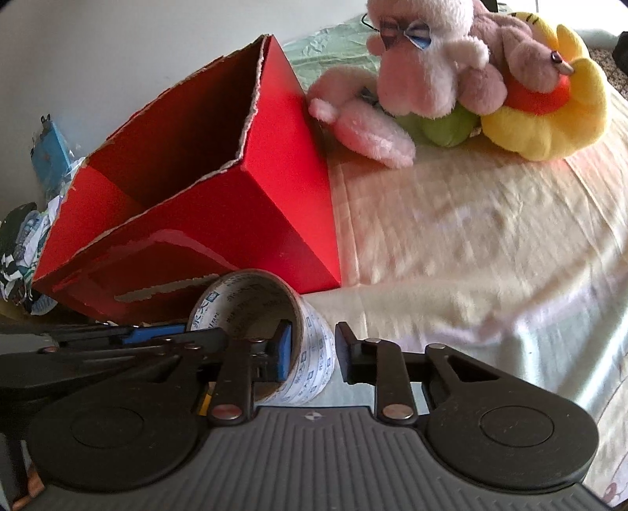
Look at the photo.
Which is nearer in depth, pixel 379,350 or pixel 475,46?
pixel 379,350
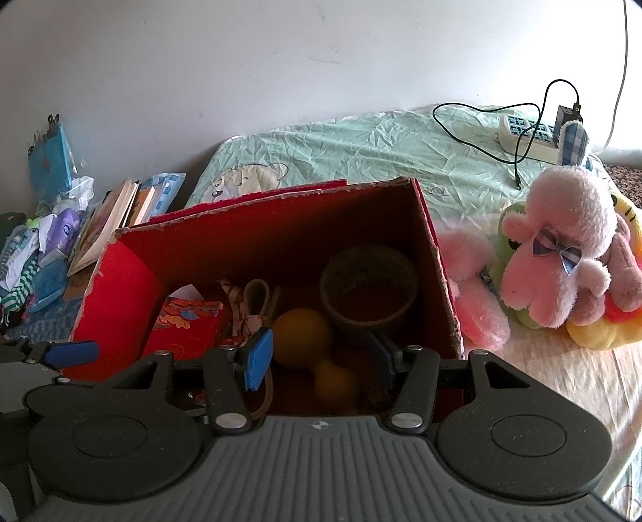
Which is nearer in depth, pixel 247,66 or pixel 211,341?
pixel 211,341
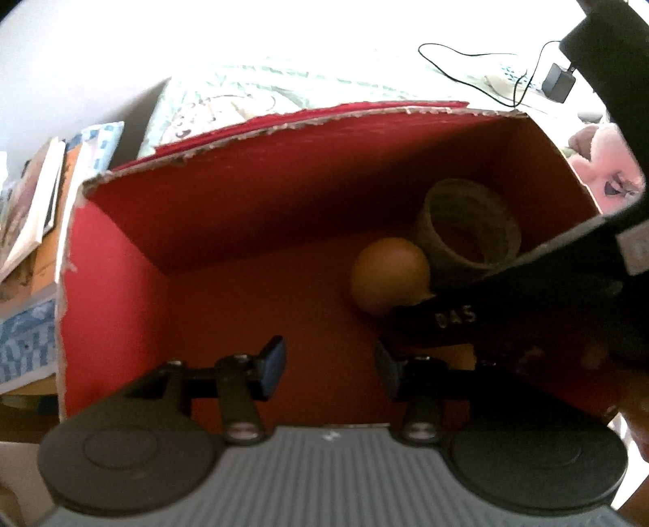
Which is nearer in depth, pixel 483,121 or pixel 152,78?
pixel 483,121
